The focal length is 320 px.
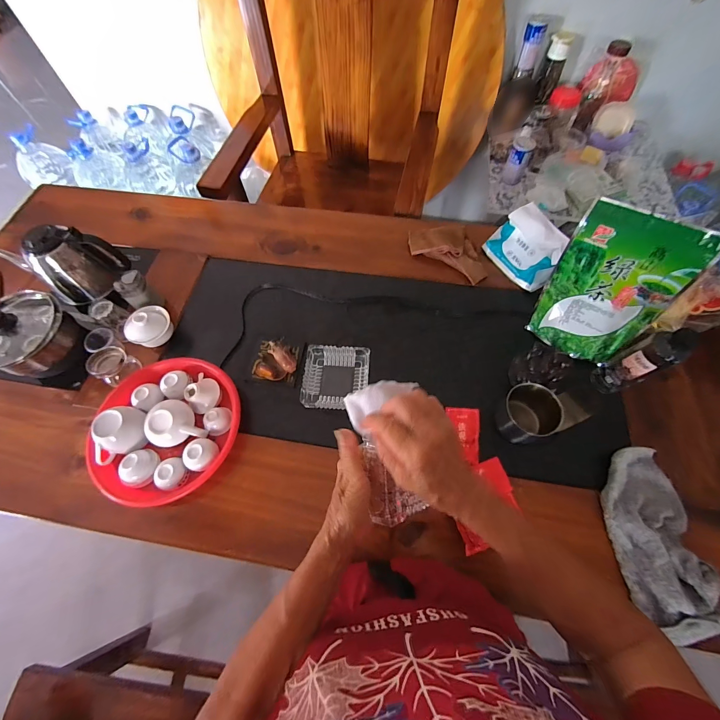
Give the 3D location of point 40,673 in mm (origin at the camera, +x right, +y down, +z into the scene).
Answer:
(-711, 696, 717)

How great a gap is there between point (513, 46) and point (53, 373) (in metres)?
1.685

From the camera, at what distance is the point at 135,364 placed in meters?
0.647

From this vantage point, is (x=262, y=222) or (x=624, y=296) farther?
(x=262, y=222)

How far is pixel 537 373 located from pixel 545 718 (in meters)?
0.465

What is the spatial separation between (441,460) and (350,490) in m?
0.100

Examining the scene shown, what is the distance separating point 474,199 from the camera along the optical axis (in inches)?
63.73

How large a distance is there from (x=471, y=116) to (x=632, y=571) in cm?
151.3

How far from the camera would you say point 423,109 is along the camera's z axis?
1.123m

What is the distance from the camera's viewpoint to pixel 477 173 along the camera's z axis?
5.030 feet

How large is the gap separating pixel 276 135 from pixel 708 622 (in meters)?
1.768

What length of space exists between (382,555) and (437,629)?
0.209 meters

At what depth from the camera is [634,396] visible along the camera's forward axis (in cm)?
59.6

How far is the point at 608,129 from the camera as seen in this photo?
1.136 metres

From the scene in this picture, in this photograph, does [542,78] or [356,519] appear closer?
[356,519]

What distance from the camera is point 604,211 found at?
487mm

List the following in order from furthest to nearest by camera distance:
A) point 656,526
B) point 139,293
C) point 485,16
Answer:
point 485,16 > point 139,293 > point 656,526

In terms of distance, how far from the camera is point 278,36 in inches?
47.60

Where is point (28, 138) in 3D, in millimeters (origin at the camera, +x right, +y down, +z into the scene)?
(-1557, -1041, 1516)

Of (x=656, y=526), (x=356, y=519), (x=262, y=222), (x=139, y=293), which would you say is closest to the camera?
(x=356, y=519)

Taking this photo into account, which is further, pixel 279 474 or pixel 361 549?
pixel 279 474

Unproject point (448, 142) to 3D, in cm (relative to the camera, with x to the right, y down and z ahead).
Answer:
(37.3, -91.8, 136.4)

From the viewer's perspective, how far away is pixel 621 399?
59.6 centimetres
